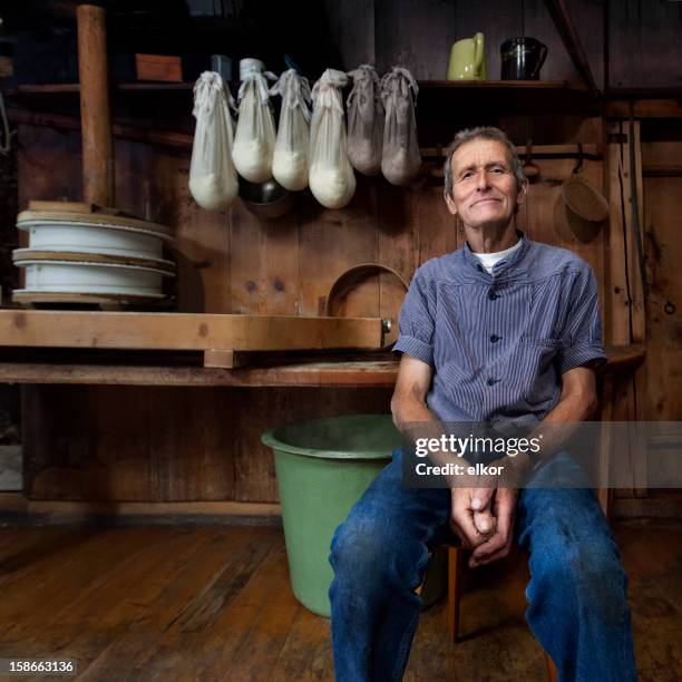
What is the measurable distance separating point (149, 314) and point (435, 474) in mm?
760

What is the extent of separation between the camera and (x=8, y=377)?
4.63 feet

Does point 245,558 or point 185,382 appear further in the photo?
point 245,558

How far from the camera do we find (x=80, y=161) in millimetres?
2158

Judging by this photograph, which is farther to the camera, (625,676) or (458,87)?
(458,87)

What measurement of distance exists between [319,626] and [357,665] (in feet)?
2.10

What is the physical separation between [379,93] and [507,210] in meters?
0.84

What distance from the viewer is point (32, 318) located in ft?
4.21

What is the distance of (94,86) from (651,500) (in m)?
2.65

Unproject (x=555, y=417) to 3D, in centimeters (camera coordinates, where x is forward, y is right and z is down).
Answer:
(110, 44, 16)

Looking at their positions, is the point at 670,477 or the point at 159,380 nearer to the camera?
the point at 159,380

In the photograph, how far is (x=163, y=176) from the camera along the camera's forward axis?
7.05 ft

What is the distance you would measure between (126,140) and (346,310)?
1114 millimetres

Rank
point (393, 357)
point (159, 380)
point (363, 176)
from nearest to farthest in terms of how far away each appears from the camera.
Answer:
1. point (159, 380)
2. point (393, 357)
3. point (363, 176)

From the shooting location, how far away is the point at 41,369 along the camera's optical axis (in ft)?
4.67

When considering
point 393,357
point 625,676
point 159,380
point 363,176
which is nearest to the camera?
point 625,676

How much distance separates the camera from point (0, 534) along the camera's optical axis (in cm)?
209

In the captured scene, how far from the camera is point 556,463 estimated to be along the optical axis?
3.59 feet

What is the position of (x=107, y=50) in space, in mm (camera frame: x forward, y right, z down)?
(1826, -800, -995)

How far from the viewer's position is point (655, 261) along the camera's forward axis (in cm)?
217

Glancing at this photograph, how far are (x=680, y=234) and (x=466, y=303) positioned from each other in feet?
4.81

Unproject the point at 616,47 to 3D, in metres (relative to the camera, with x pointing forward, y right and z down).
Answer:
(2.11, 1.09, -1.16)

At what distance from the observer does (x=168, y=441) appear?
221 cm
